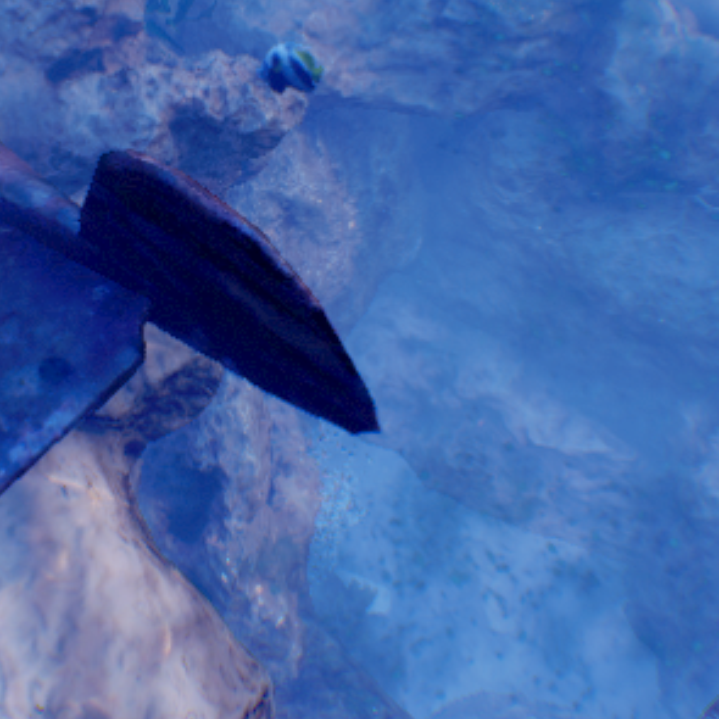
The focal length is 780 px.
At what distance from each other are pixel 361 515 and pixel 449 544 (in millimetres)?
2104

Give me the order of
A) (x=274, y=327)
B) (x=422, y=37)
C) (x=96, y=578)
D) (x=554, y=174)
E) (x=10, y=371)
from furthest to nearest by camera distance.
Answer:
(x=554, y=174), (x=422, y=37), (x=96, y=578), (x=10, y=371), (x=274, y=327)

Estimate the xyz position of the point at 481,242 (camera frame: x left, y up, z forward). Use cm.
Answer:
(-182, 192, 1266)

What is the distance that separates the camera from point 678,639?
12902 millimetres

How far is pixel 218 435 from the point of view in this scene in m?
8.07

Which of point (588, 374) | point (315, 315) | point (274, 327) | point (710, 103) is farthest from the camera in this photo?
point (588, 374)

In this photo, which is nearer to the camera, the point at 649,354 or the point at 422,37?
the point at 422,37

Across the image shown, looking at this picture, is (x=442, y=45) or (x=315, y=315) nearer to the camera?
(x=315, y=315)

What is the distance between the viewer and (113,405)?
19.0 ft

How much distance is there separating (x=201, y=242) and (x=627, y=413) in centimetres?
1135

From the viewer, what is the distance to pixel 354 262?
35.5 feet

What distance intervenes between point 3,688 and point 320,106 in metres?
7.21

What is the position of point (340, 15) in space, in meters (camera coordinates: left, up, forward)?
(0.22, 4.24, 9.16)

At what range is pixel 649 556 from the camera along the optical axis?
1354cm

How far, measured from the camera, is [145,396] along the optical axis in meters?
5.97

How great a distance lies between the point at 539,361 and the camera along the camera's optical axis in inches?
541

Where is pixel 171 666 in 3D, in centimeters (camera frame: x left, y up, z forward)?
(120, -184, 509)

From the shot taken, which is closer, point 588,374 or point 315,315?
point 315,315

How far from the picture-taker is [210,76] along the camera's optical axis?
680 centimetres

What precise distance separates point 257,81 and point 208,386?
2866mm

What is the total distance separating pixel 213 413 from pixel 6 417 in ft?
13.2

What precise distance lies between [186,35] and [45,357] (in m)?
6.36

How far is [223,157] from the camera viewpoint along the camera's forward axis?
7.10 metres
